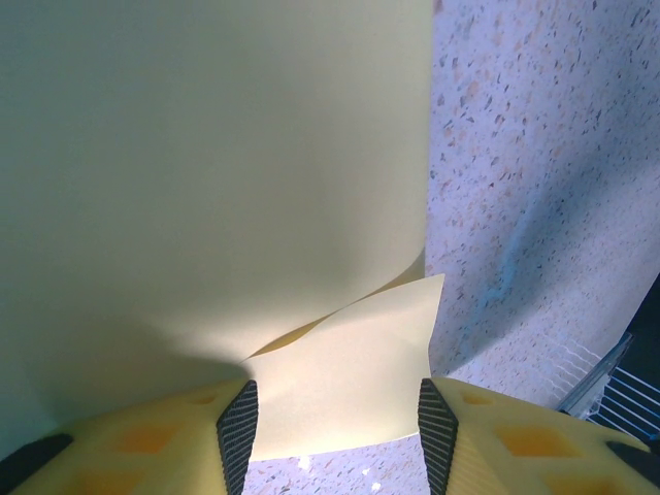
> How far apart are the jaw tips and the creased pale-yellow paper wedge near <356, 369>? A rough figure will do. Tell me briefly.
roughly 1 in
